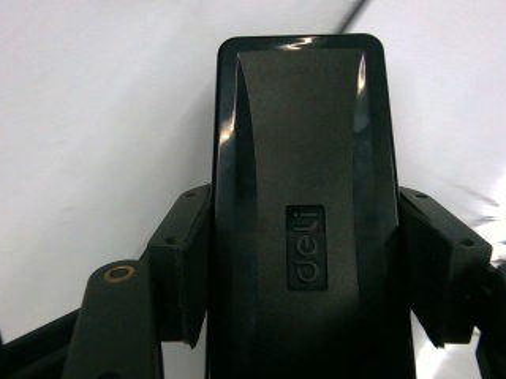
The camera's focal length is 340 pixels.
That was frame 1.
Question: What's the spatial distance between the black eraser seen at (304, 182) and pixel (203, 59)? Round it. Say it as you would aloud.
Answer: Nine centimetres

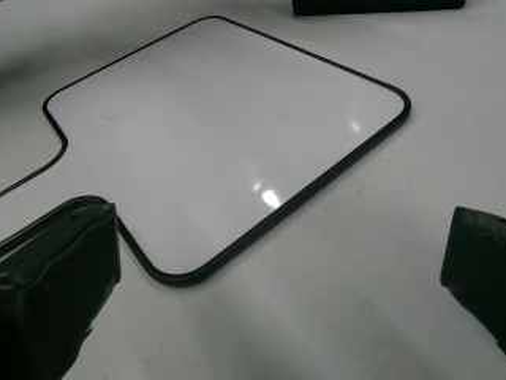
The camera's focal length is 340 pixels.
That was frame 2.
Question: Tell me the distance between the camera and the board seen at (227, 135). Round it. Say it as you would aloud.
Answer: Nineteen centimetres

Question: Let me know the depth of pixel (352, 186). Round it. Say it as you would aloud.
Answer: Sixteen centimetres

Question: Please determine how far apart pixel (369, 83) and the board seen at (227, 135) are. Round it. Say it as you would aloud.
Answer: Nine centimetres

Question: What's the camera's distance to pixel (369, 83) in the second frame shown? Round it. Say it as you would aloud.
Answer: Twenty centimetres

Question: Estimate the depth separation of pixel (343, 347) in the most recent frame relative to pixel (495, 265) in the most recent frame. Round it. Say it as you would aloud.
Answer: Five centimetres

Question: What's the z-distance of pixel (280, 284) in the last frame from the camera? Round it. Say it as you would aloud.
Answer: Fourteen centimetres

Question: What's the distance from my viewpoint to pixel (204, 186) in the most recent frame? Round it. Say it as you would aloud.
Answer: Seventeen centimetres

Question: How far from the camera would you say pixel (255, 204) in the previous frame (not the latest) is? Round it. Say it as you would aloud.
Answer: Eight centimetres

